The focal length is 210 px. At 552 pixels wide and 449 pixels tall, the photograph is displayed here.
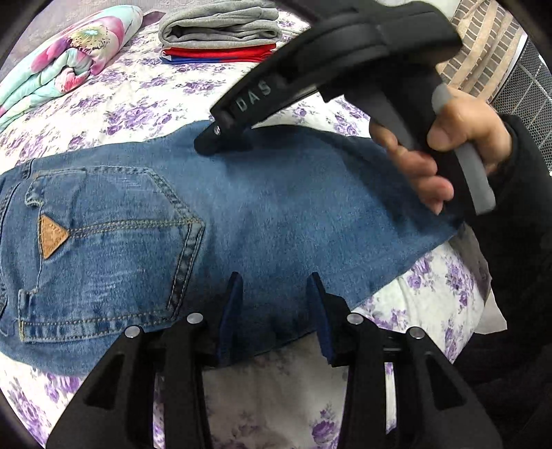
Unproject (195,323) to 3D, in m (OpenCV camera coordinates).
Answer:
(-0.030, 0.036, 0.071)

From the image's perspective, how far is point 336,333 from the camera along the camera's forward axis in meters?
0.07

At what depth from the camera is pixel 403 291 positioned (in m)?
0.14

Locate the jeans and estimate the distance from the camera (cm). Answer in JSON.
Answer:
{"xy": [241, 214], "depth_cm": 13.0}

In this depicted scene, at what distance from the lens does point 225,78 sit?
0.25m

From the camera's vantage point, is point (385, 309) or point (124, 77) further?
point (124, 77)

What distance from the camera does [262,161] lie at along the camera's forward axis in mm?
159

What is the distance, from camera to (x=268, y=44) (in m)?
0.29

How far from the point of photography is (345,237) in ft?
0.47

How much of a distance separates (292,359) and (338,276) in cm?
6.1

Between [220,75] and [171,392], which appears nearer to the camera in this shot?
[171,392]

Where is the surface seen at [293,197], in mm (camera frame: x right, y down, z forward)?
(13, -21, 147)

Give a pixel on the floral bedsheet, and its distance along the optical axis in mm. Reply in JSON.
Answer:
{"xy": [145, 96], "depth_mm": 195}

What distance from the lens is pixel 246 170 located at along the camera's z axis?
151 mm

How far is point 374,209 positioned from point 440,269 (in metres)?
0.10

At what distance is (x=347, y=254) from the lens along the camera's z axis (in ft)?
0.46

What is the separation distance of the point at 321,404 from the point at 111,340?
0.414 ft

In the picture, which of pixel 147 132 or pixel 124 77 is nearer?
pixel 147 132

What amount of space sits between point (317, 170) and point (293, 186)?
0.03 m
